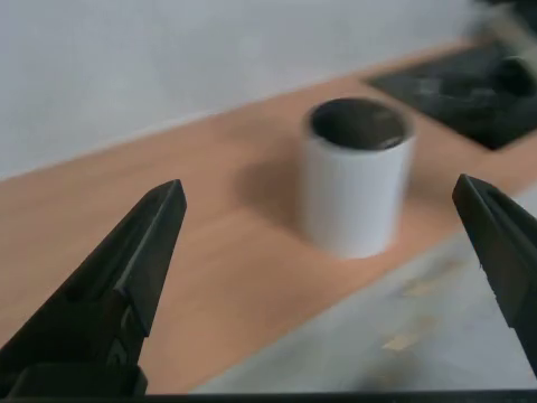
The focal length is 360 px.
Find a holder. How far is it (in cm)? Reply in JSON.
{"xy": [352, 170], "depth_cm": 43.3}
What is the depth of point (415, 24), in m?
1.123
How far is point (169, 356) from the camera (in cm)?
44.2
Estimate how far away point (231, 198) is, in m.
0.648
